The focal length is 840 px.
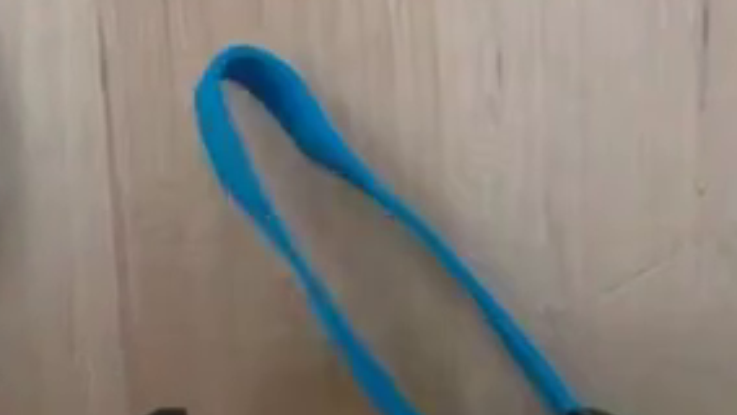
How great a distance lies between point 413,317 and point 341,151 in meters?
0.024

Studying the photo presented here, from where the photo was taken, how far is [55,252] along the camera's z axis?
4.43 inches

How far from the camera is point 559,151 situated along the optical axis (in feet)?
0.379

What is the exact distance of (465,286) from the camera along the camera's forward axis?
0.373 feet

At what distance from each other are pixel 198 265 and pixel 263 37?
3.2 centimetres

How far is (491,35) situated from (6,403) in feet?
0.271

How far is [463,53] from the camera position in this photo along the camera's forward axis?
0.380 feet

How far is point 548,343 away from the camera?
0.114 m

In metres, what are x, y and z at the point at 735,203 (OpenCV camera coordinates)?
(0.048, 0.000, 0.116)

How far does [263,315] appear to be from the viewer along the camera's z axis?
11.3cm

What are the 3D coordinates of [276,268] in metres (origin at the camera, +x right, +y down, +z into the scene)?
(-0.013, 0.008, 0.113)

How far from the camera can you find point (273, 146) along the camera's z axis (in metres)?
0.114

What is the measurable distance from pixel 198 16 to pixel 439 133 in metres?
0.036

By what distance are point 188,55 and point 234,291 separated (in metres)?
0.032

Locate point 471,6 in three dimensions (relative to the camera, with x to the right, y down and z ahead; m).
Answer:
(0.013, -0.026, 0.116)

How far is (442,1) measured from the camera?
0.381ft

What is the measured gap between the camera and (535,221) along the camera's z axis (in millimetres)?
115
